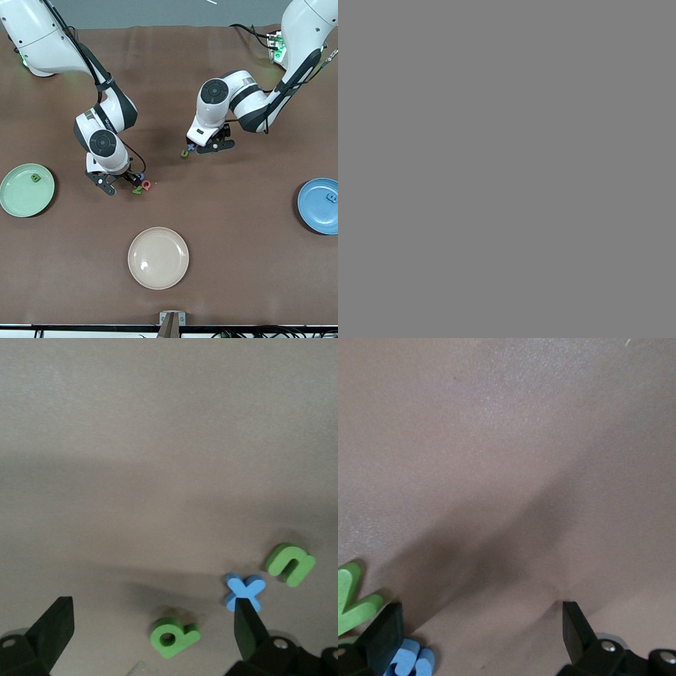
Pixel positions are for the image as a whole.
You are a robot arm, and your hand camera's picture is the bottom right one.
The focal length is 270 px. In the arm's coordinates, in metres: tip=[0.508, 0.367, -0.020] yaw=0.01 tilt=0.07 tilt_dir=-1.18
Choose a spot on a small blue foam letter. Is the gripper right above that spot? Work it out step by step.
Small blue foam letter: at (410, 660)
Going straight down, the gripper lands at: (482, 607)
Gap right in the picture ≈ -0.037 m
Gap up in the picture ≈ -0.016 m
Picture right, in the arm's axes = (cos(yaw), sin(yaw)) = (cos(0.01), sin(0.01)) = (1.000, 0.010)
Picture up, in the arm's axes = (-sin(yaw), cos(yaw)) = (-0.010, 1.000)
Move = gap right * picture right + gap up * picture up = -0.037 * (1.000, 0.010) + (-0.016) * (-0.010, 1.000) = (-0.037, -0.016) m
Goal = tip + move = (0.508, 0.367) + (-0.037, -0.016) = (0.471, 0.351) m
Distance to move = sqrt((-0.037)^2 + (-0.016)^2) = 0.040 m
Lined up (within 0.02 m)? 0.040 >= 0.02, so no
